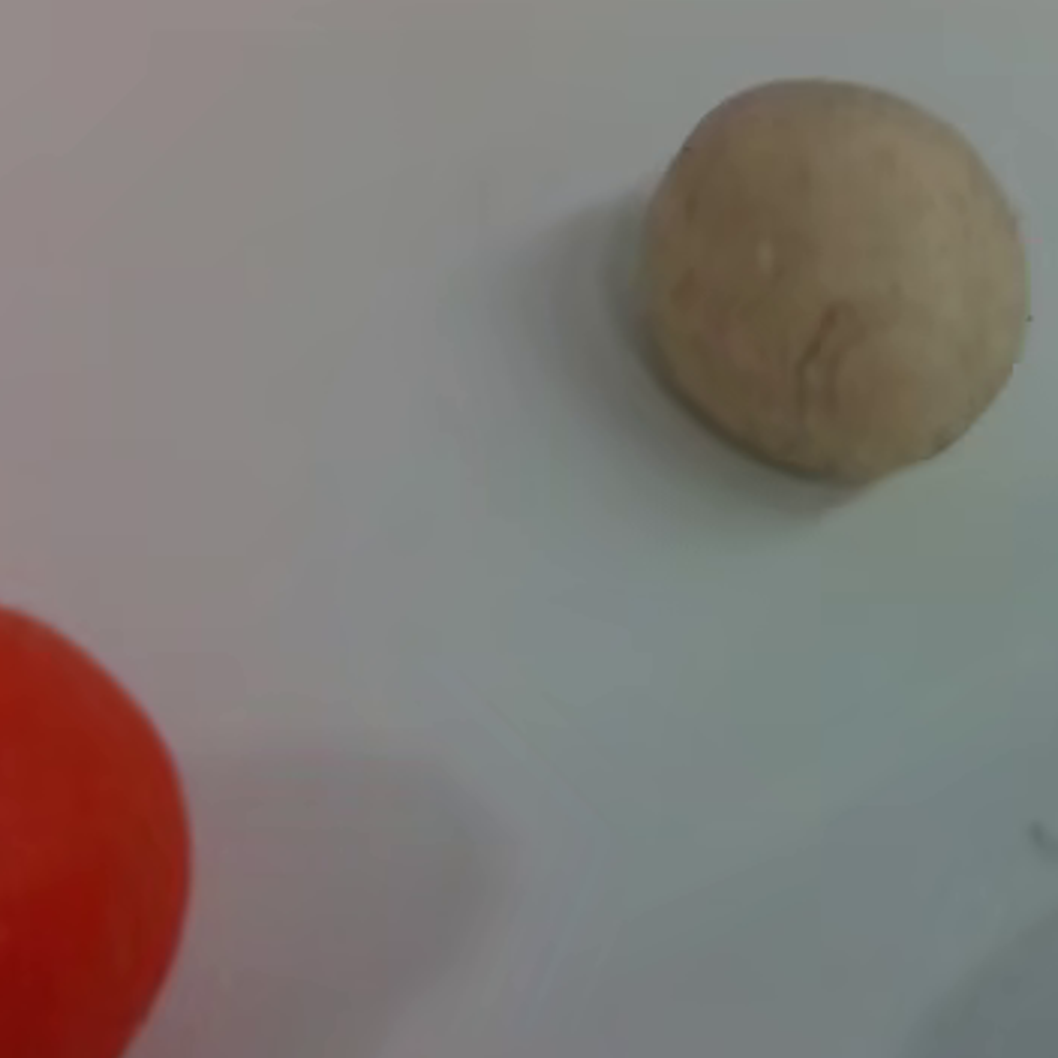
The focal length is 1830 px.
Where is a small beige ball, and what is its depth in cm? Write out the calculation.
Location: (837, 266)
Endpoints: (660, 193), (1012, 369)
Size in the image = √((1012 - 660)² + (369 - 193)²) = 394 px
True size ≈ 5.9 cm
Depth = focal length · true size / size in the image = 1830 · 5.9 / 394 = 27.4 cm
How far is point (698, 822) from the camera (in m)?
0.255
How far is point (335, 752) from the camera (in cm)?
24.4
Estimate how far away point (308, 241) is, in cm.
28.3
